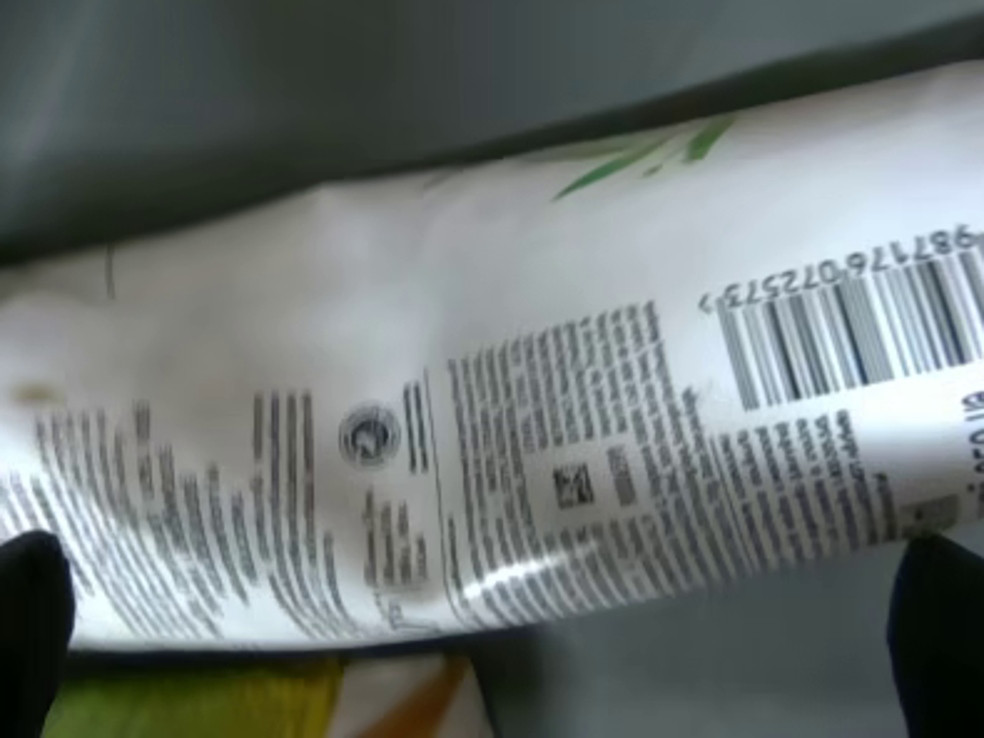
Question: Is the tube at pixel (599,375) leftward or rightward of the gripper?
Answer: right

Question: Determine the axial distance between the fingertips and the tube at pixel (599,375).
Answer: 0.012 metres

Question: How far up or down in the gripper frame must the TCP shift to be aligned with the tube at pixel (599,375)?
Answer: up: 0.020 metres

